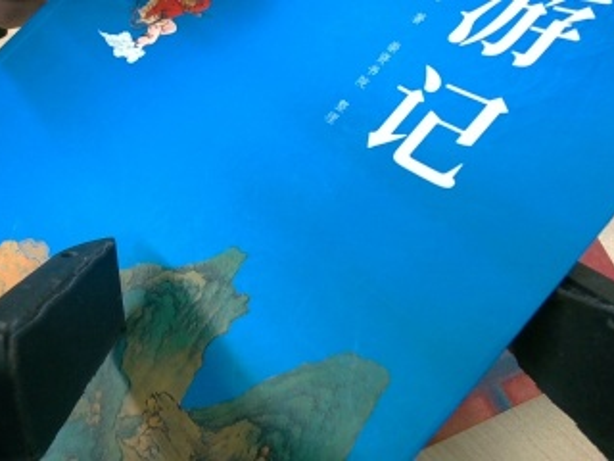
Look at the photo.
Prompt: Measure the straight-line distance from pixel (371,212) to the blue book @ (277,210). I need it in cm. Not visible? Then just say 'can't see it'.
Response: I get 1.9 cm.

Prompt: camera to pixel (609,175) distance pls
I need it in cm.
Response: The camera is 7.1 cm from pixel (609,175).

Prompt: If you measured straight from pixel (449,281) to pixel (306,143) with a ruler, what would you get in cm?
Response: Around 4.1 cm, point to point.

